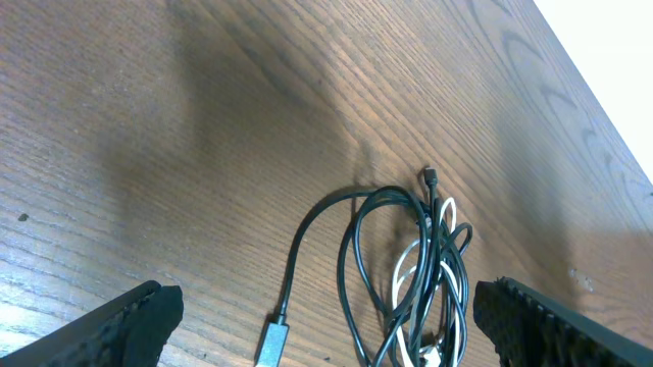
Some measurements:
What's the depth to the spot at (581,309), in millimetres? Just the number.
468
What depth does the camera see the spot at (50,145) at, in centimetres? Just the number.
16.1
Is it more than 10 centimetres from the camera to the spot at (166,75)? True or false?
True
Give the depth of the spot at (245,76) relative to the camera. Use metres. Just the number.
0.217
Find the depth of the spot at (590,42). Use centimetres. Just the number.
48.1
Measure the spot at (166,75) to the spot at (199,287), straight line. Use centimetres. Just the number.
12.5
